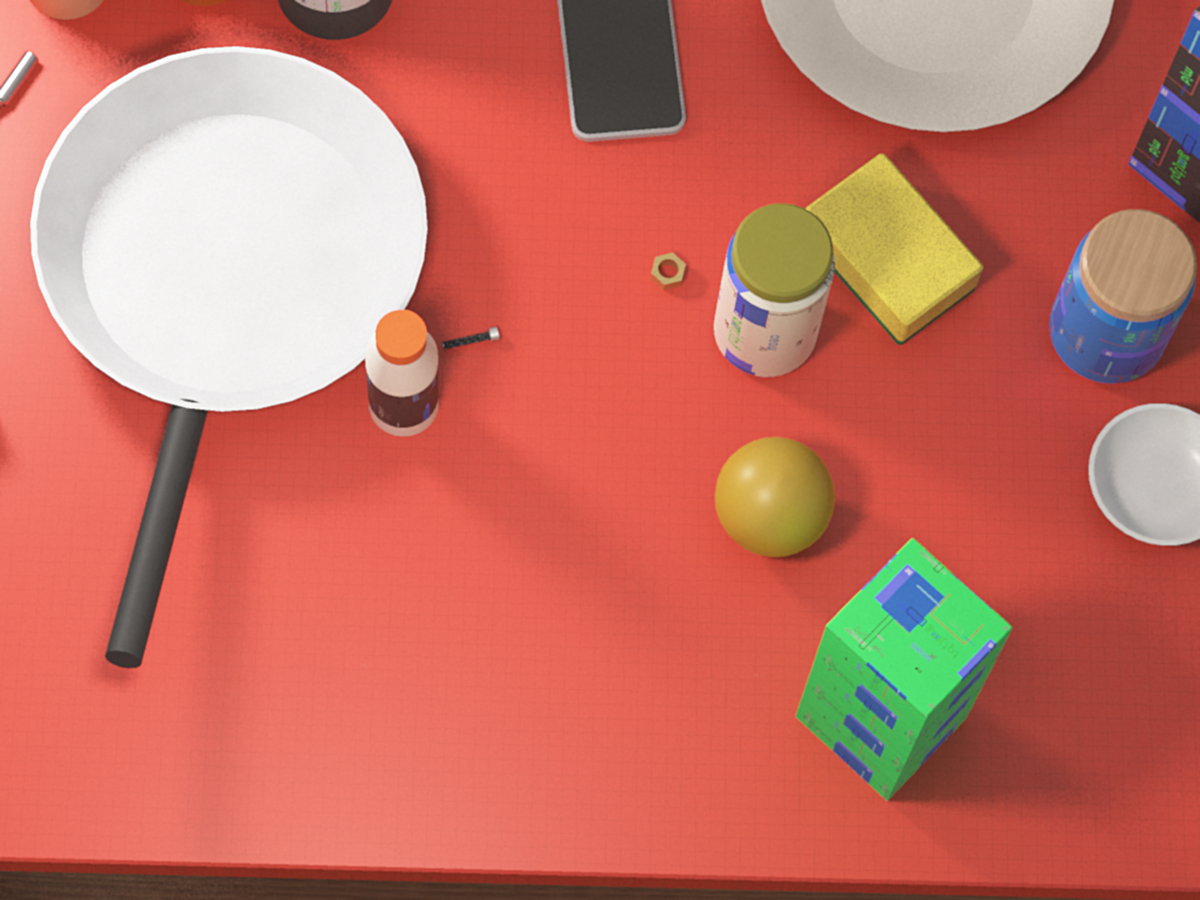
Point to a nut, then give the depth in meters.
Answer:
[672, 262], 2.203 meters

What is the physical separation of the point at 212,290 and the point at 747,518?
36.6cm

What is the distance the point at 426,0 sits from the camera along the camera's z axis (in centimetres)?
226.4

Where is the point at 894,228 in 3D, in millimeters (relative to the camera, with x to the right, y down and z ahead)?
(181, -136, 2182)

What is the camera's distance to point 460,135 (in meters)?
2.233

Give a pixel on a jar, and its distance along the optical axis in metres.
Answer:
(774, 290), 2.061 metres

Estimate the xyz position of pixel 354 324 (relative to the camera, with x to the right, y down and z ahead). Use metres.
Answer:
(-0.151, -0.077, 2.183)

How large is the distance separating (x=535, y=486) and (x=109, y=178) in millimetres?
332

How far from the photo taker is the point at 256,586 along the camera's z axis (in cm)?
212.9

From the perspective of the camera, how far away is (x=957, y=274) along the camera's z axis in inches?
85.57

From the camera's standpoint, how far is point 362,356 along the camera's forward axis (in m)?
2.133

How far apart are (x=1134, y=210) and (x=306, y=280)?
0.507 meters

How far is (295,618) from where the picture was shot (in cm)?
212.4

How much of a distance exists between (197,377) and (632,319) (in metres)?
0.270

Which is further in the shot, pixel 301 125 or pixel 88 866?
pixel 301 125

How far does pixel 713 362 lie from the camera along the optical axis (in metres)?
2.188

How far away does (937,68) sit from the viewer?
2.257 meters

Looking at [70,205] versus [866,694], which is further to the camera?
[70,205]
